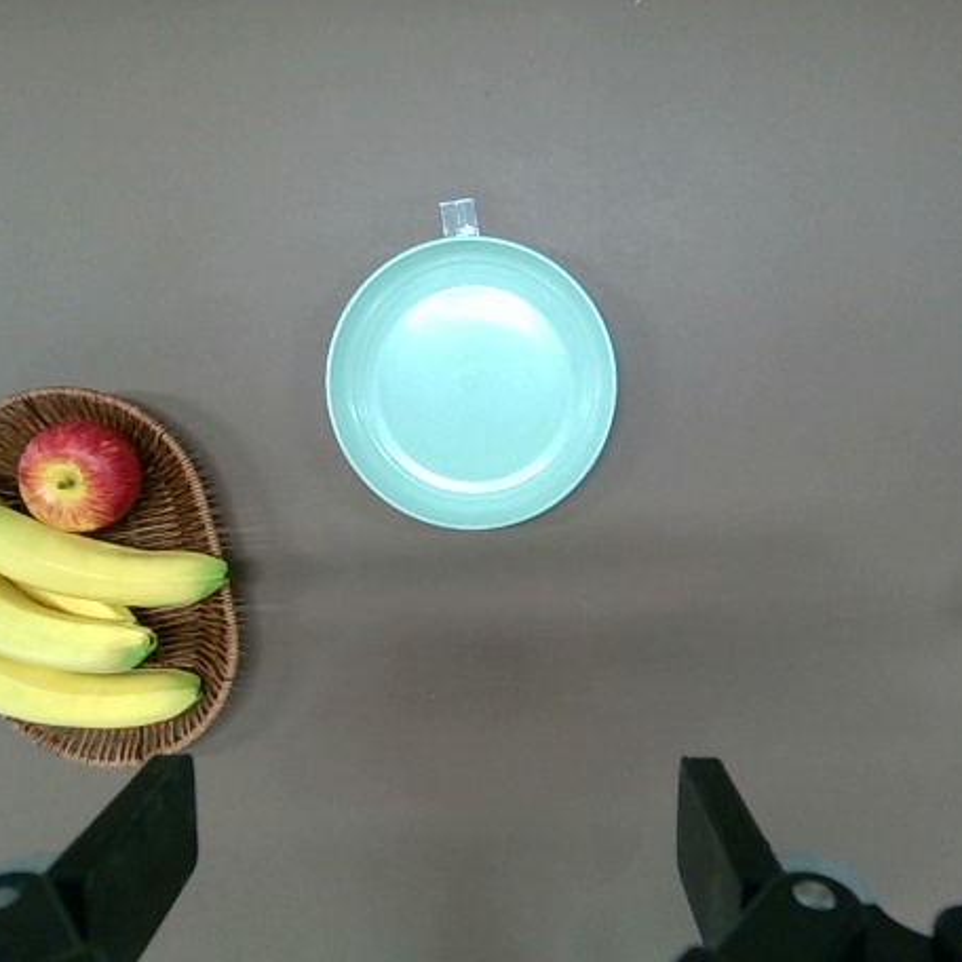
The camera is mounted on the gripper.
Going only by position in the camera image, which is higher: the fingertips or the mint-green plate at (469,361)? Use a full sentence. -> The mint-green plate at (469,361) is higher in the camera image.
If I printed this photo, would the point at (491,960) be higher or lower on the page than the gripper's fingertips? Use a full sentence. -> In the photo, the point at (491,960) appears lower than the gripper's fingertips.
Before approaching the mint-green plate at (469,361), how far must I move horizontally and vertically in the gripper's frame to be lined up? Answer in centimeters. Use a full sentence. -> Aligning the claw with the mint-green plate at (469,361) in the tool frame takes 0.6 centimeters to the left and 9.8 centimeters up.
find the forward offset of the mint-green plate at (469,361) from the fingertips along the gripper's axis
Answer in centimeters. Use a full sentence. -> Along where the gripper points, the separation between its tips and the mint-green plate at (469,361) is 41.4 centimeters.
